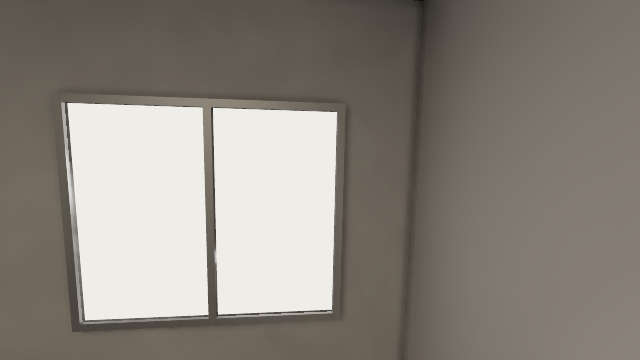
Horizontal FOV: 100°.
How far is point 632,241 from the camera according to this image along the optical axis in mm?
412

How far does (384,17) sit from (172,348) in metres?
1.623

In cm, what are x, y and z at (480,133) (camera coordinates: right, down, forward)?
(44.5, -12.9, 74.6)

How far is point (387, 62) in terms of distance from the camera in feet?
3.598

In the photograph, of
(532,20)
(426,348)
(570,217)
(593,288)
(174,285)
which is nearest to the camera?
(593,288)

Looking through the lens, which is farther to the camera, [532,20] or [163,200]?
[163,200]

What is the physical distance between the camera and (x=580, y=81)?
488 mm

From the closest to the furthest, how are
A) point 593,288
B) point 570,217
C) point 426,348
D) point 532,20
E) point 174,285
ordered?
point 593,288, point 570,217, point 532,20, point 426,348, point 174,285

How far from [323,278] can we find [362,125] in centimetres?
67.3

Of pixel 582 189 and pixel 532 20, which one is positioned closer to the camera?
pixel 582 189

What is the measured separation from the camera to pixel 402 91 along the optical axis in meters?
1.116

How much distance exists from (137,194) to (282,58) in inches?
30.49

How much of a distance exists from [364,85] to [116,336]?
1.448 m

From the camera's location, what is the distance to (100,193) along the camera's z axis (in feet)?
3.385

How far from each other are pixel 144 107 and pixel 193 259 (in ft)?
2.035

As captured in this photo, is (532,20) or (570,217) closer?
(570,217)

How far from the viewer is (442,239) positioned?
0.930 m

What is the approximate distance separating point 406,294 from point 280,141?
0.879 meters

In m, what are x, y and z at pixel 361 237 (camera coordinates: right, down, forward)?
(0.180, 0.250, 1.168)

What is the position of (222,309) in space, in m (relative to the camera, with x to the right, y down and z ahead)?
(-0.410, 0.545, 1.132)

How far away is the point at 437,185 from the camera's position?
964mm

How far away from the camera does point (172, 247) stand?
1.082 meters

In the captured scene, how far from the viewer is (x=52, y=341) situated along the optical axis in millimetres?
1082
